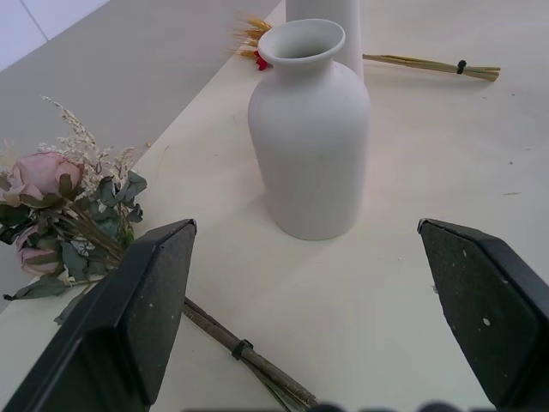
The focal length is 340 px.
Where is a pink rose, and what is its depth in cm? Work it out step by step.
Position in the image: (35, 175)
Endpoints: (35, 153), (46, 194)
Size in pixels = √((46 - 35)² + (194 - 153)²) = 42 px
True size ≈ 3.2 cm
Distance from the camera = focal length · true size / size in pixels = 340 · 3.2 / 42 = 25.9 cm
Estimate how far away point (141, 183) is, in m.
0.232
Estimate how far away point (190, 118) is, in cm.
39.7
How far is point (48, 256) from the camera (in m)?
0.250
